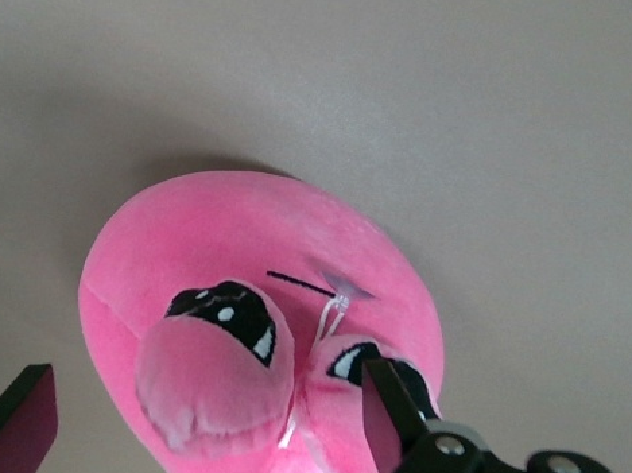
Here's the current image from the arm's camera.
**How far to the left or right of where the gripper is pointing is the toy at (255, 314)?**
Estimate: 1.5 centimeters right.

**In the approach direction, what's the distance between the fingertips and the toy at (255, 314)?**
1.1 centimeters along the approach axis.

